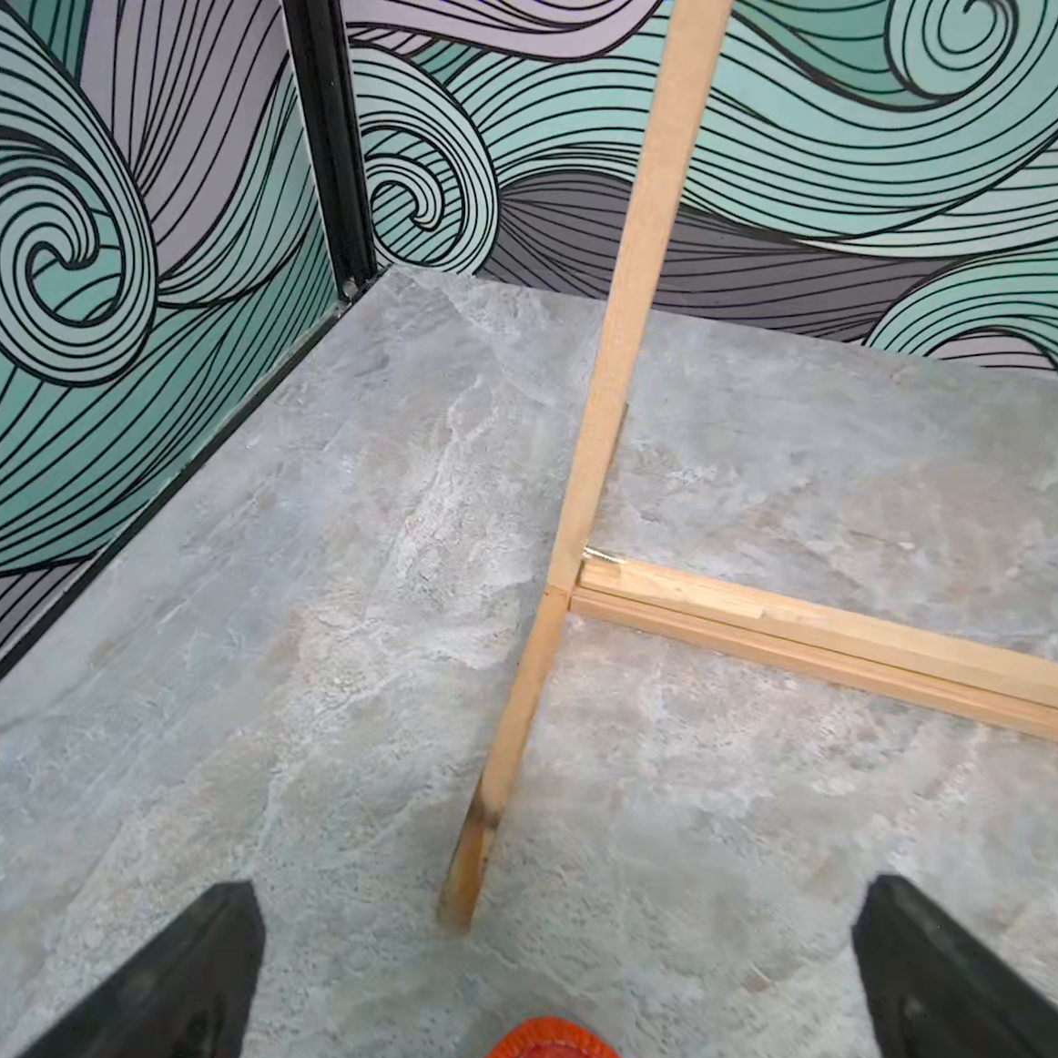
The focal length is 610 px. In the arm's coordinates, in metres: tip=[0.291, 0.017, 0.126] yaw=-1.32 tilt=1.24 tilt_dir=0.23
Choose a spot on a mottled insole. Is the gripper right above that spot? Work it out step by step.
Mottled insole: at (551, 1055)
Spot straight below the gripper: (537, 1038)
Error right in the picture ≈ 0.004 m
Error up in the picture ≈ -0.004 m
Picture right, in the arm's axes = (cos(yaw), sin(yaw)) = (cos(-1.32), sin(-1.32)) = (0.248, -0.969)
Picture up, in the arm's axes = (-sin(yaw), cos(yaw)) = (0.969, 0.248)
Move = error right × picture right + error up × picture up = 0.004 × (0.248, -0.969) + (-0.004) × (0.969, 0.248) = (-0.003, -0.005) m
Target = tip + move = (0.291, 0.017) + (-0.003, -0.005) = (0.288, 0.012) m
Distance to move = √((-0.003)² + (-0.005)²) = 0.006 m
Lined up (within 0.02 m)? 0.006 < 0.02, so yes
